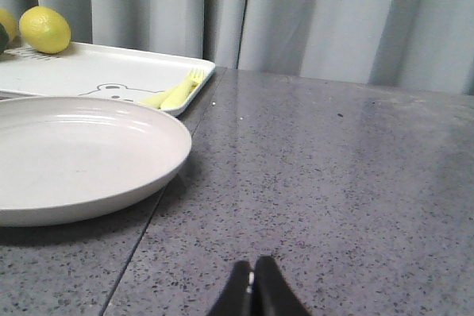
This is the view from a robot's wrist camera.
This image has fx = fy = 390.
Straight-line range from the fingertips to the pale yellow fork @ 177,92: 0.385 m.
The side offset from the fingertips to the plate @ 75,154 works out to 0.145 m left.
For alignment with the faint bear drawing @ 111,90, the direction of travel is left.
In tool coordinates, the vertical delta from the gripper's pointing axis to the faint bear drawing @ 111,90 is 0.007 m up.
For the fingertips to be even with the faint bear drawing @ 111,90, the arm must advance 0.392 m.
The approach-axis offset between the TCP and the plate @ 75,154 is 0.210 m.
